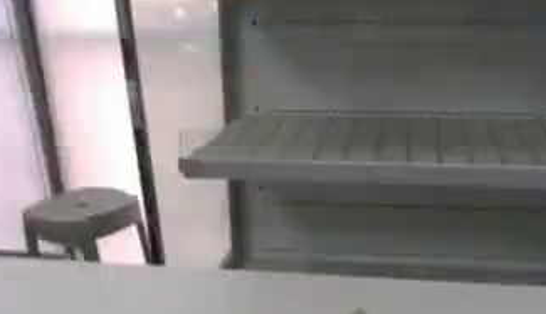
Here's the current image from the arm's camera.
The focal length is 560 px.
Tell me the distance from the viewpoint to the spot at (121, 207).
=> roughly 1.563 meters
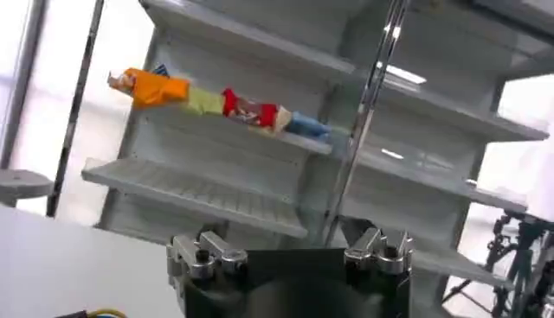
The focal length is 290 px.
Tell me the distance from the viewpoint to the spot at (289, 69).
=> roughly 1.389 meters
